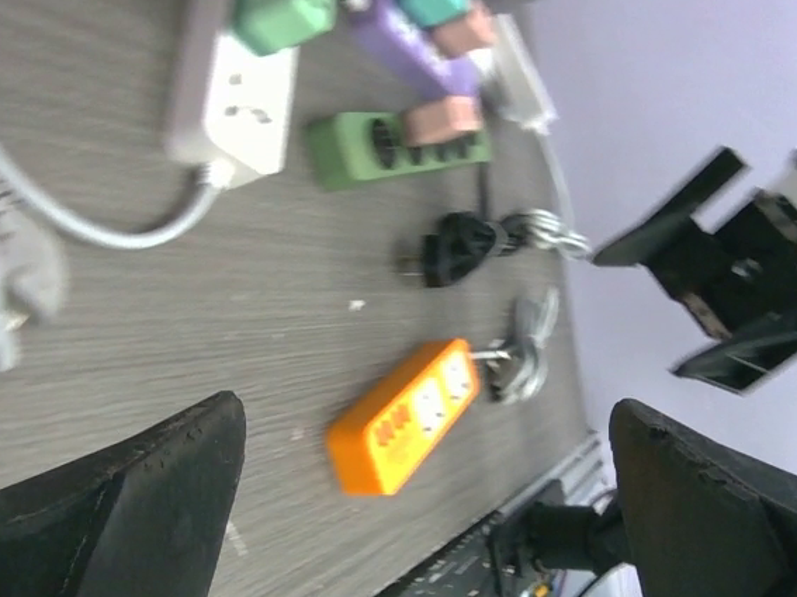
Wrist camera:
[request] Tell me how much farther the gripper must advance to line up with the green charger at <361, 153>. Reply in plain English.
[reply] About 259mm.
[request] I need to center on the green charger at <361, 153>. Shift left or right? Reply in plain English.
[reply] From what I can see, left.
